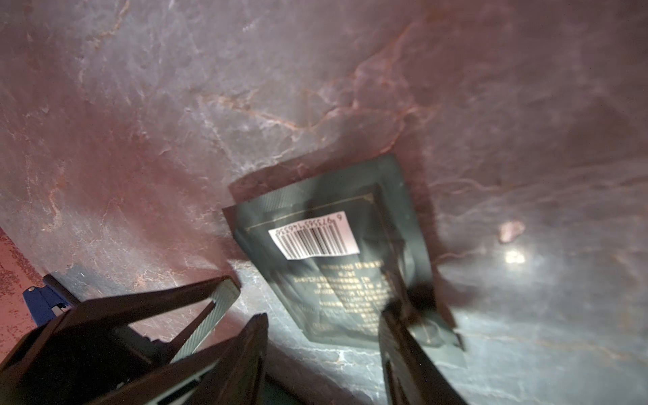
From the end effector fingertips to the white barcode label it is 37 mm.
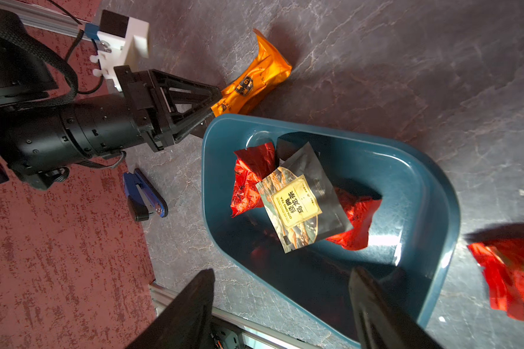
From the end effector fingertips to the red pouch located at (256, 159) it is 153 mm.
